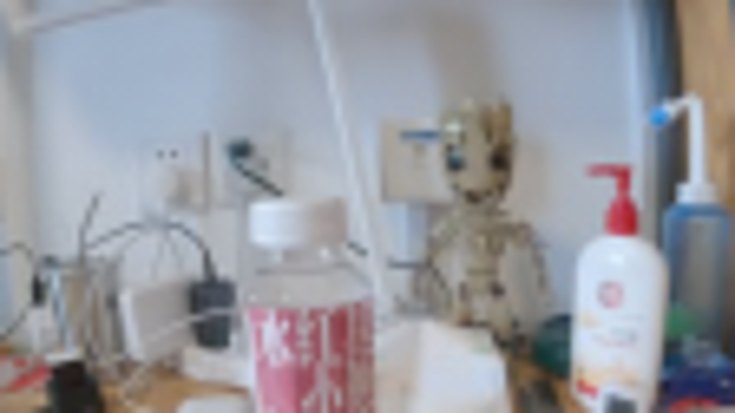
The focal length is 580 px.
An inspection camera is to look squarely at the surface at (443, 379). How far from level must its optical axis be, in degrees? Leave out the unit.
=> 20
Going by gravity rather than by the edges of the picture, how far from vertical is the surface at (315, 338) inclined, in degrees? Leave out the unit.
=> 0
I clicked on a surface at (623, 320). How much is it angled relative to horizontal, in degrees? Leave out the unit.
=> 89
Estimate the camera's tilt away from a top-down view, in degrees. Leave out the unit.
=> 84
